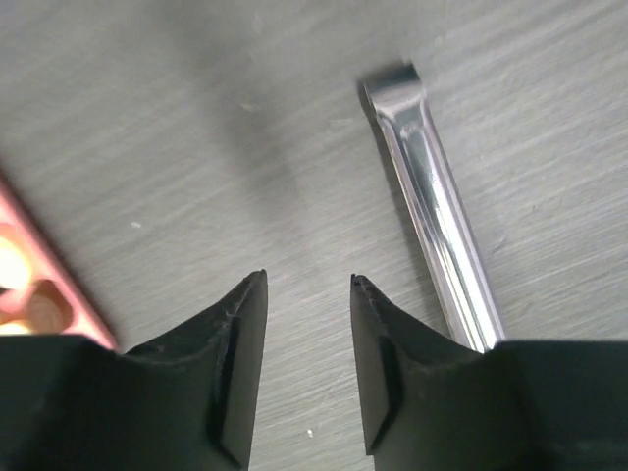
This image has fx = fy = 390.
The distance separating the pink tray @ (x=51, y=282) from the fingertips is 0.18 m.
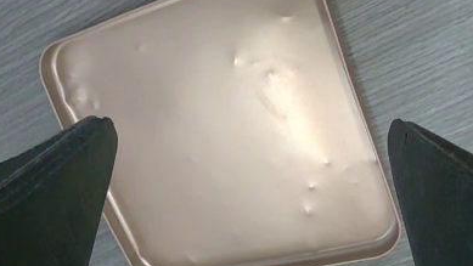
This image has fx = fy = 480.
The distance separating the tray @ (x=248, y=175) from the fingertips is 0.16 m.
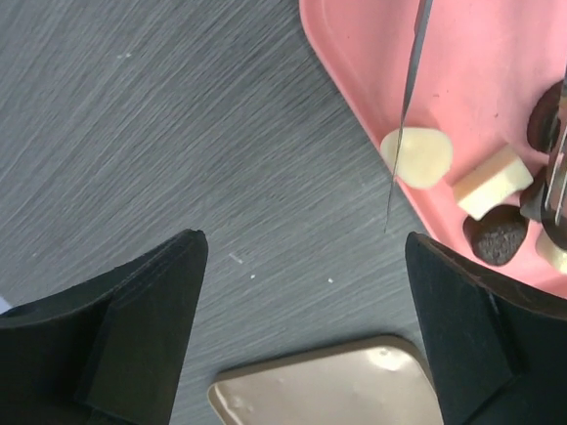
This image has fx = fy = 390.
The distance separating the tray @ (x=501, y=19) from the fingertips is 0.13 m.
